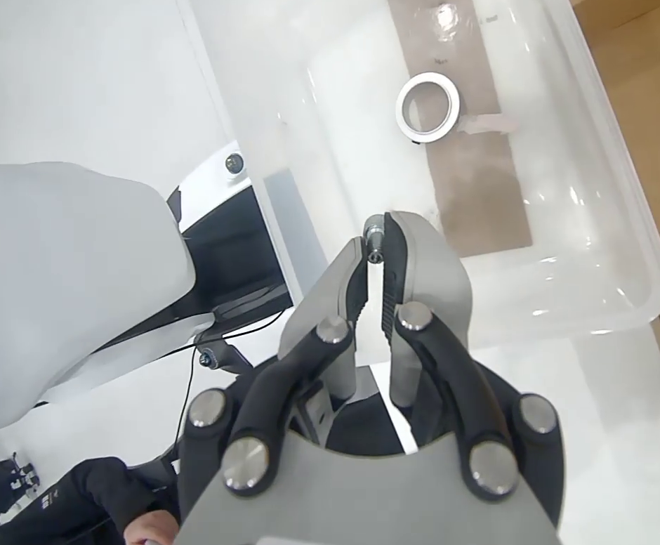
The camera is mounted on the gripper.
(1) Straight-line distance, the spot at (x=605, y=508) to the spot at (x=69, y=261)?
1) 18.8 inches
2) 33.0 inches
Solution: 1) 18.8 inches
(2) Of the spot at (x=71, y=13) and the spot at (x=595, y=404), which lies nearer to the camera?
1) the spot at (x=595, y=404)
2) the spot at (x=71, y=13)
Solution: 1) the spot at (x=595, y=404)
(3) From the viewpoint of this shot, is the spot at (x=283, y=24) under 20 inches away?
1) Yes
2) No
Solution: 1) Yes
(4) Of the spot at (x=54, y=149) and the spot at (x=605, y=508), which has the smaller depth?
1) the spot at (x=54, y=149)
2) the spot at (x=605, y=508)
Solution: 2) the spot at (x=605, y=508)
